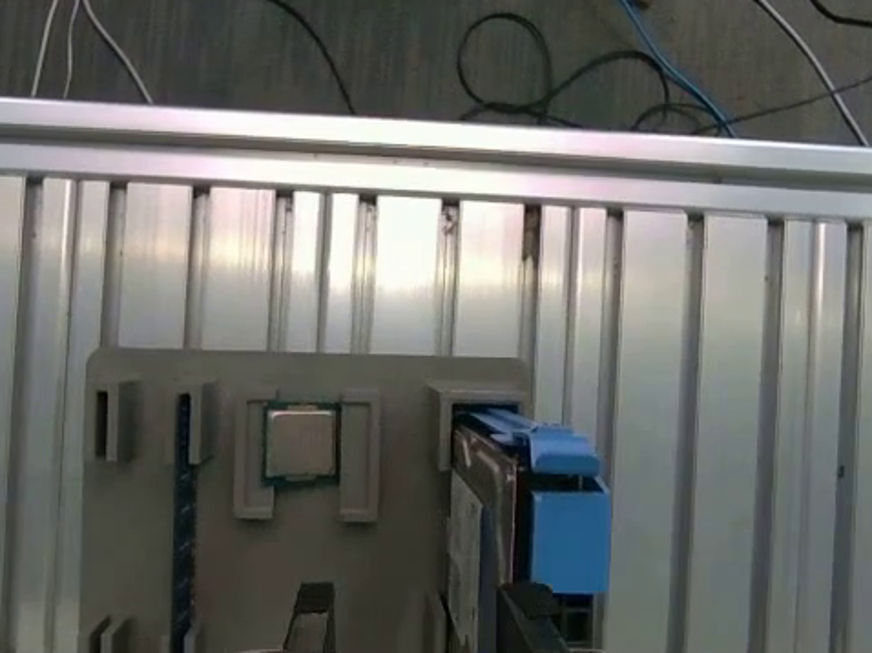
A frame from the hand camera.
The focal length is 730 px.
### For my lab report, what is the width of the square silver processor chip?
3.1 centimetres.

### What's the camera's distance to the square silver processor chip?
32.7 centimetres.

